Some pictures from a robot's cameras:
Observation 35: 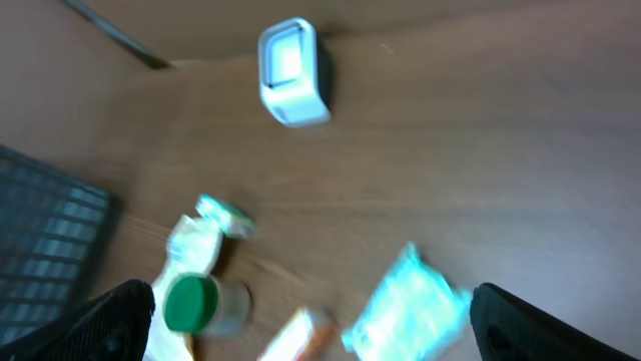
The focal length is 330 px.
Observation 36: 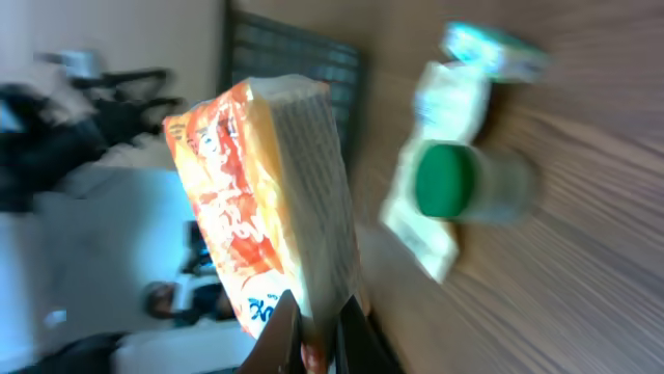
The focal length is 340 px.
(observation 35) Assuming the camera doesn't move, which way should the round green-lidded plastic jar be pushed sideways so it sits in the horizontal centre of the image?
right
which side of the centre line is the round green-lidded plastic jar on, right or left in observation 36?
right
